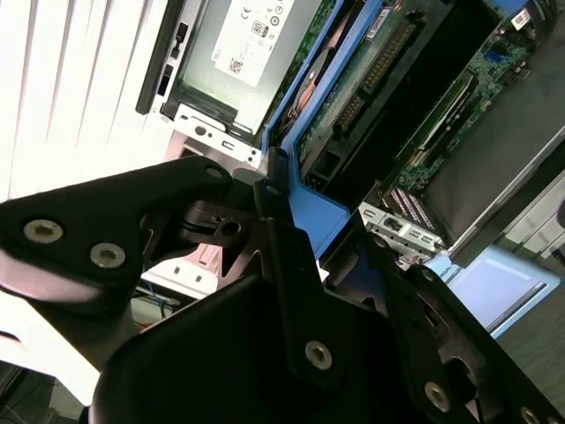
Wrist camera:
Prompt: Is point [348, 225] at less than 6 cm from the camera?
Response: No

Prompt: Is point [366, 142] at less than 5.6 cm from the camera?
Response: No

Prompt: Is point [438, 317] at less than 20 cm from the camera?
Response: Yes

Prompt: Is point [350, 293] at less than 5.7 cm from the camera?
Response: No

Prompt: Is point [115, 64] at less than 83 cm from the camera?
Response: Yes

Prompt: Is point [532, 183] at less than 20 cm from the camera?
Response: No

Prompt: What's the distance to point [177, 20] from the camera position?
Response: About 26.0 cm from the camera.

